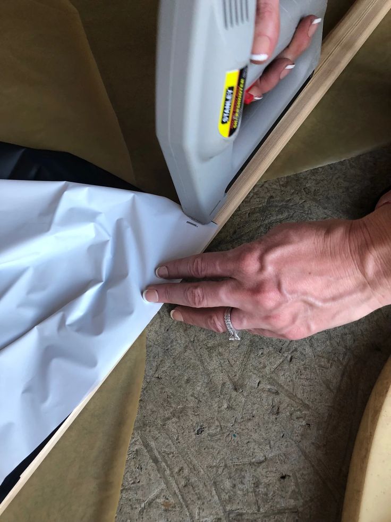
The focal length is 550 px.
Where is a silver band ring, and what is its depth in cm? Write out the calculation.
Location: (230, 326)
Opposite edges: (226, 309), (236, 340)
Size in pixels = sqrt((236 - 226)**2 + (340 - 309)**2) = 33 px
Actual size ~ 2.2 cm
Distance from the camera = focal length * actual size / size in pixels = 550 * 2.2 / 33 = 36.7 cm
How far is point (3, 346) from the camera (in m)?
0.359
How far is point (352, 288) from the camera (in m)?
0.345
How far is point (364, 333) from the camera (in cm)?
46.1
